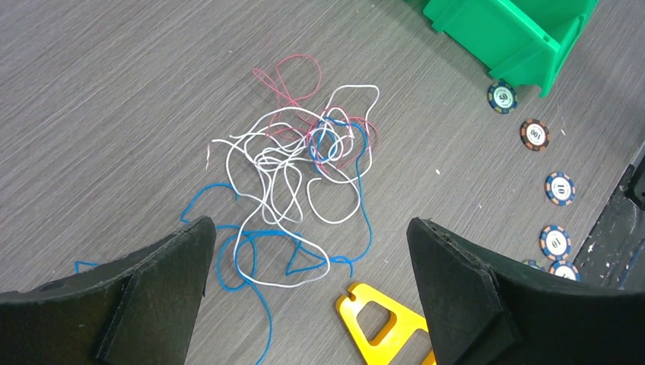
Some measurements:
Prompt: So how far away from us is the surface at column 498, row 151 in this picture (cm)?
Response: Maybe 38cm.

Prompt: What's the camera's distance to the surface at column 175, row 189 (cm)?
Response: Looks like 30cm.

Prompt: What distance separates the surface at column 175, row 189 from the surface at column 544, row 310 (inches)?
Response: Estimated: 12in.

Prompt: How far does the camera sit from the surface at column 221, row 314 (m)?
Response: Maybe 0.29m.

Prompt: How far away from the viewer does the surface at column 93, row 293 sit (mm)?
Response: The surface at column 93, row 293 sits about 66mm away.

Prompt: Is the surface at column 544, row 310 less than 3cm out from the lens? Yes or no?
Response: no

